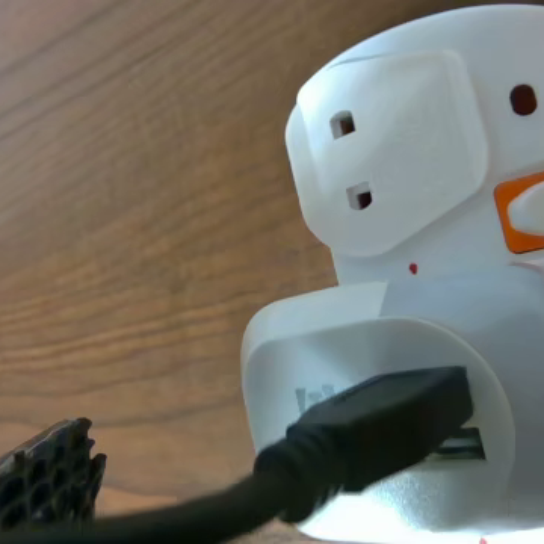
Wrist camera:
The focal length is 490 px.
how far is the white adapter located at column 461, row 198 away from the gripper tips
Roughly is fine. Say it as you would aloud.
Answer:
Six centimetres.
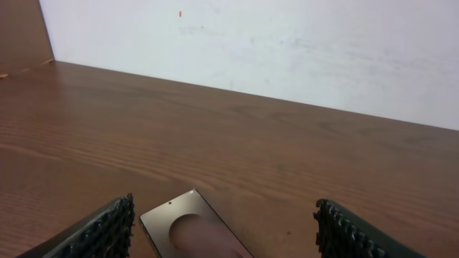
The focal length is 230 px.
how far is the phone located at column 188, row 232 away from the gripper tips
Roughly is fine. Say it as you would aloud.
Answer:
Nineteen centimetres.
